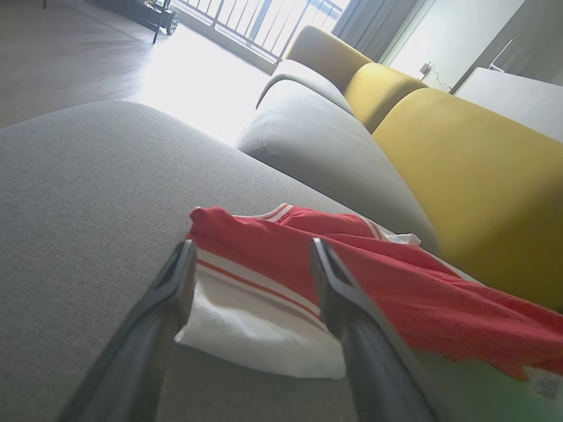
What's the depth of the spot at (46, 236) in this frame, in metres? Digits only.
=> 0.182
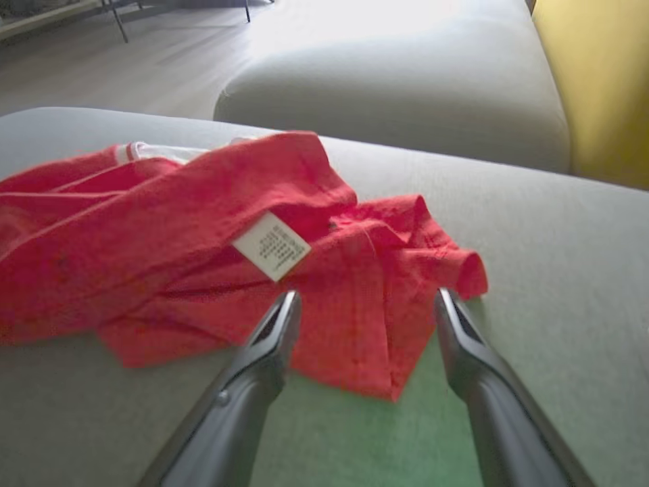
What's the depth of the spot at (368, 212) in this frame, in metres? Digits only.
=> 0.200
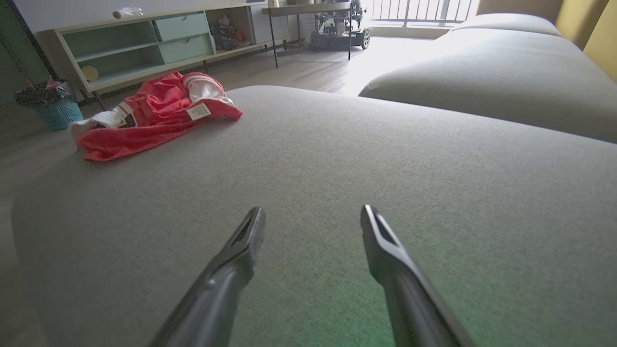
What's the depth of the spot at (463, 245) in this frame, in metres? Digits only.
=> 0.155
